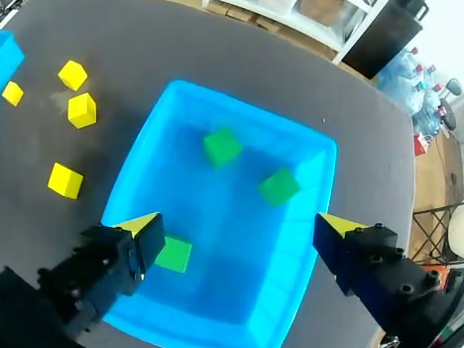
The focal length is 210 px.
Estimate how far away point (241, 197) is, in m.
0.220
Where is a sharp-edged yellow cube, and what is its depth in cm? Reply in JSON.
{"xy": [73, 75], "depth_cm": 20.8}
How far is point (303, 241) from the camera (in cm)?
16.2
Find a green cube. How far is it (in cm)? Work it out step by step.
Location: (281, 186)
Endpoints: (265, 197), (294, 178)
Size in pixels = √((294 - 265)² + (197 - 178)²) = 35 px
Actual size ≈ 3.5 cm
Depth = focal length × actual size / size in pixels = 210 × 3.5 / 35 = 21.0 cm
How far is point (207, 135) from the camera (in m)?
0.235
